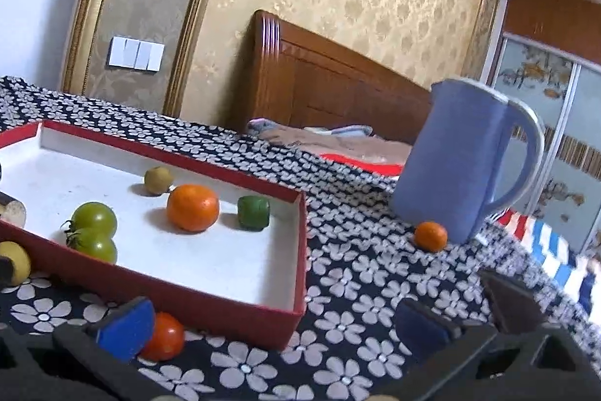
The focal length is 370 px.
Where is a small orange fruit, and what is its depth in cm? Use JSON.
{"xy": [194, 205], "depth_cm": 29.4}
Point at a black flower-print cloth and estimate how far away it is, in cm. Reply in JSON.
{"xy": [365, 264], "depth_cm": 33.7}
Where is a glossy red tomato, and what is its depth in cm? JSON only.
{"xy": [167, 342], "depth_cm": 17.6}
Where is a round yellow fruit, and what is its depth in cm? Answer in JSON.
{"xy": [20, 258], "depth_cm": 18.4}
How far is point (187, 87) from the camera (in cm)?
121.1
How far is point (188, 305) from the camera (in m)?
0.20
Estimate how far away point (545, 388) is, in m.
0.05
